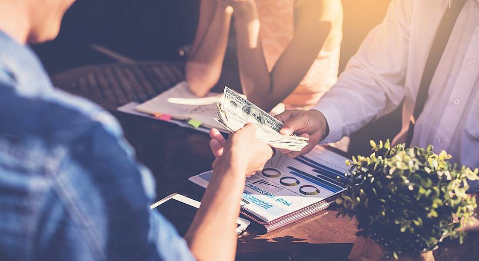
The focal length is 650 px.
[request] distance from camera to the us dollar bill at (247, 112)? Round it. Don't use digits.
[reply] One hundred eleven centimetres.
[request] Farther one, the white tablet device at (185, 212) or the surface at (315, 45)?
[reply] The surface at (315, 45).
[request] Which has more distance from the camera: the white shirt cuff at (331, 121) or the paper money at (257, 116)?
[reply] The white shirt cuff.
[request] The printed chart document at (291, 185) — depth? Round it. Don't use digits.
[reply] One hundred nine centimetres.
[request] Relative to the camera, is the surface at (38, 173) nearer than the surface at (326, 50)? True or false?
[reply] True.
[request] please estimate depth for the surface at (419, 23)
Round it. Don't use digits.
[reply] One hundred thirty-five centimetres.
[request] How much distance lies between the white tablet device at (185, 212) and the us dollar bill at (247, 112), point to point? Round it. Don't use digits.
[reply] Twenty-one centimetres.
